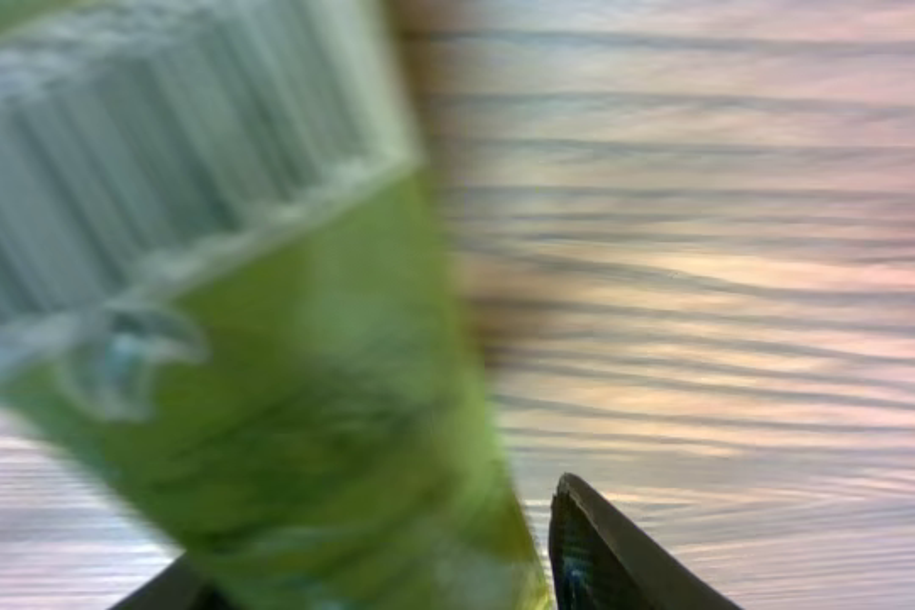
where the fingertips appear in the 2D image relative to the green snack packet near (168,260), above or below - Below.
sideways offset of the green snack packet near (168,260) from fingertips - 0.038 meters to the left.
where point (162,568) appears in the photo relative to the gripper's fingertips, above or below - Below.
